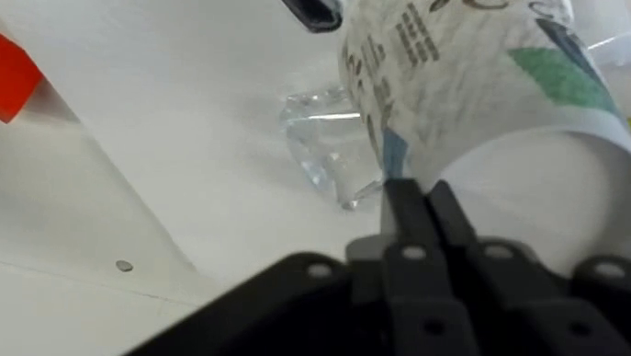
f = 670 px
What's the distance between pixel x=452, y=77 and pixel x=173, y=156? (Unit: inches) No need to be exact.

11

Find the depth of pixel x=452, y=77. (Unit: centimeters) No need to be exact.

18

